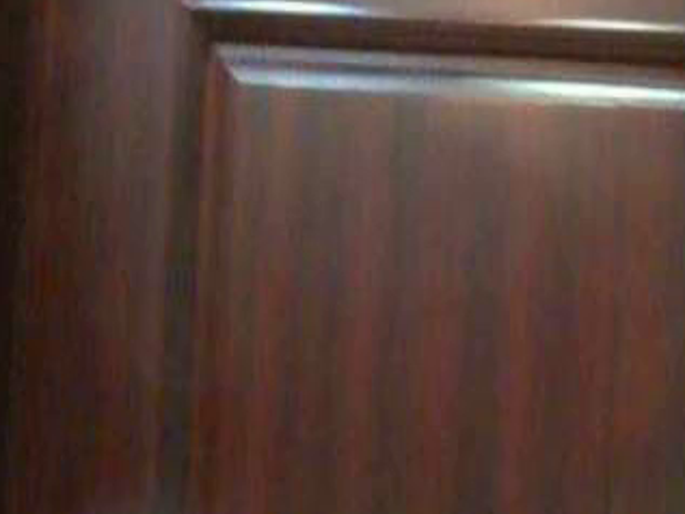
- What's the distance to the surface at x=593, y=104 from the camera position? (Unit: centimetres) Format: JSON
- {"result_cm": 50.3}
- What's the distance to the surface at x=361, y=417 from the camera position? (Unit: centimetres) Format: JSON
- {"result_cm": 51.6}
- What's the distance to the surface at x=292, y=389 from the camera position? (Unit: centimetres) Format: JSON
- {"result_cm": 52.5}
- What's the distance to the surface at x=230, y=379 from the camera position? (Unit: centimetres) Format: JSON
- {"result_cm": 53.3}
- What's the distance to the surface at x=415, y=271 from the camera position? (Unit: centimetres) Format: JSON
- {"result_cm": 51.6}
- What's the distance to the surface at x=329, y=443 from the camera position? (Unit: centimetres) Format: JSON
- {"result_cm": 51.9}
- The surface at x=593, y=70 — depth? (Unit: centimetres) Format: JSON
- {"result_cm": 50.4}
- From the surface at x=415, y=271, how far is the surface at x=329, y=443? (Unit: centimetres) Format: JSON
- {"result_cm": 11.5}
